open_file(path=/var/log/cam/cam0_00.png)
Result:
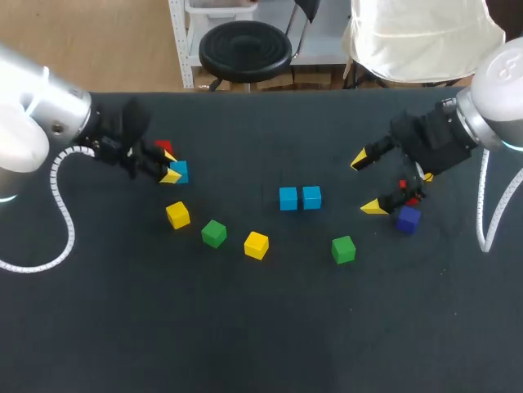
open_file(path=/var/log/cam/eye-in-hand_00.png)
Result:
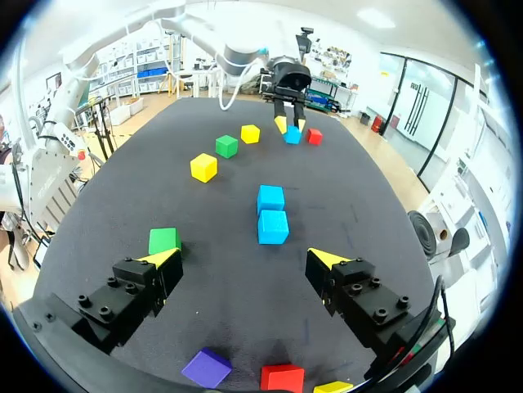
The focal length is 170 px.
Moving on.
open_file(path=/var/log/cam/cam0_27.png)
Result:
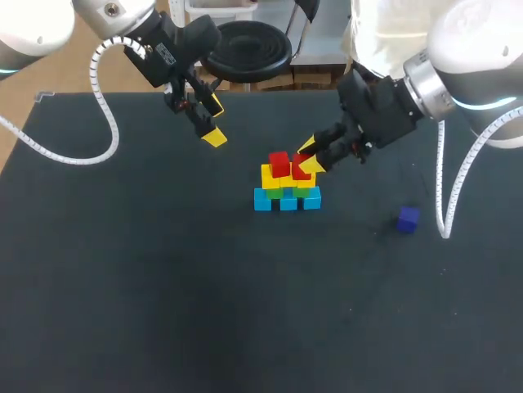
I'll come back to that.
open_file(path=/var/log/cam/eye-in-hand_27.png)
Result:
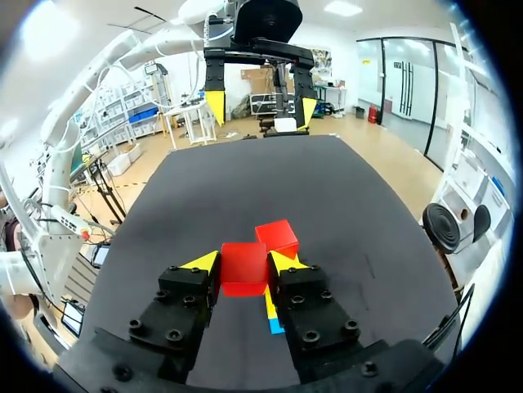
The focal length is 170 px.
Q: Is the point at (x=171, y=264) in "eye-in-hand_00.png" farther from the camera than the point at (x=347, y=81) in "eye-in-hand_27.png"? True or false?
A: false
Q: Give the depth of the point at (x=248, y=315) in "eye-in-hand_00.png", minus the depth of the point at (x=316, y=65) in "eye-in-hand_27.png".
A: -3130 mm
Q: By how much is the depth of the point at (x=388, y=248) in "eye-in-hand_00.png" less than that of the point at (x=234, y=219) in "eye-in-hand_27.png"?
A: 119 mm
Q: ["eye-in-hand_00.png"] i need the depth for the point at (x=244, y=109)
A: 536 mm
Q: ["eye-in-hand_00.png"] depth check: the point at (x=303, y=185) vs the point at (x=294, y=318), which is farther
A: the point at (x=303, y=185)
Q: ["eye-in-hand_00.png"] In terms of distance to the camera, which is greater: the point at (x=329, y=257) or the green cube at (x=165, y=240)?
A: the green cube at (x=165, y=240)
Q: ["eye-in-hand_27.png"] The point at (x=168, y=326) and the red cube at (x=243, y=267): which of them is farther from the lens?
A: the red cube at (x=243, y=267)
